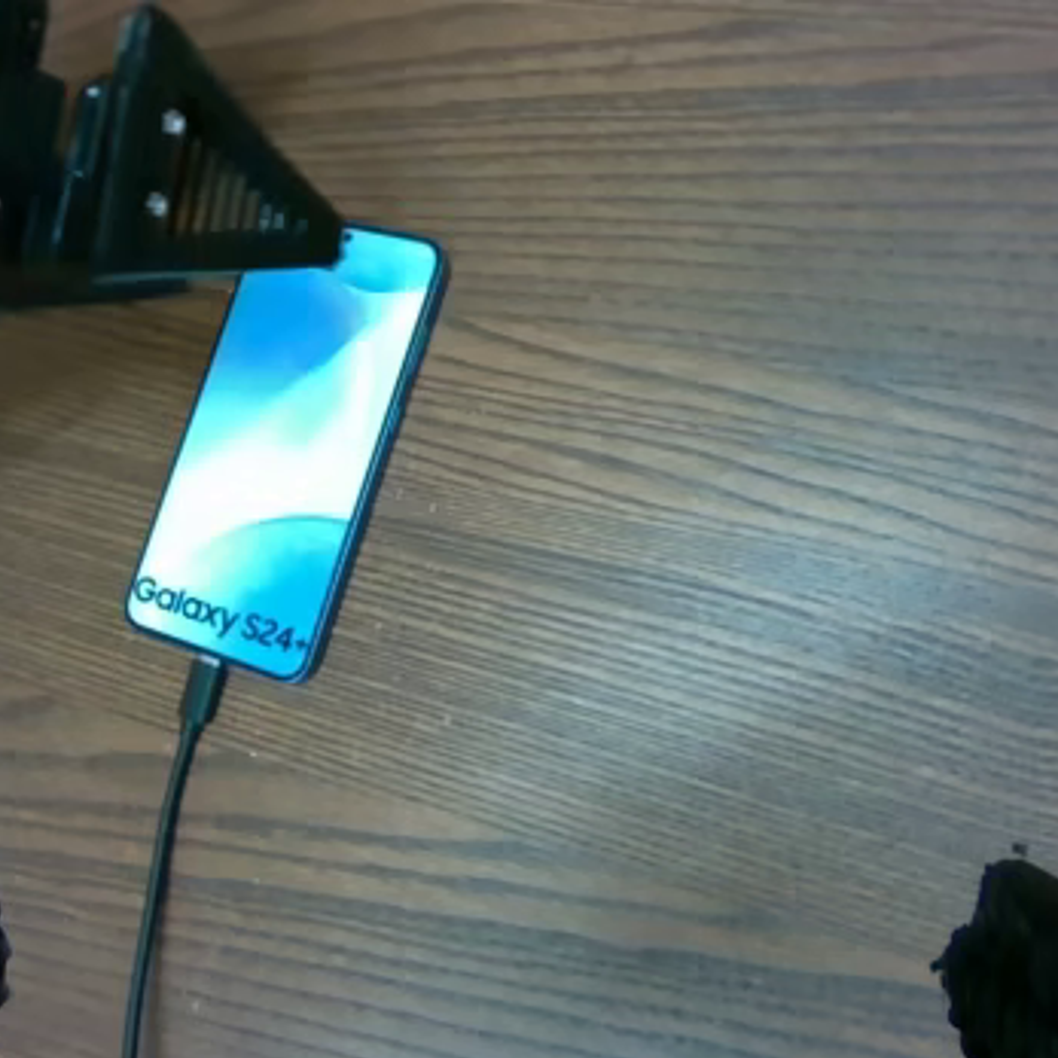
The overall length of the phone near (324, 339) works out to 156 mm.
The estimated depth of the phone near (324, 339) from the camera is 343 mm.
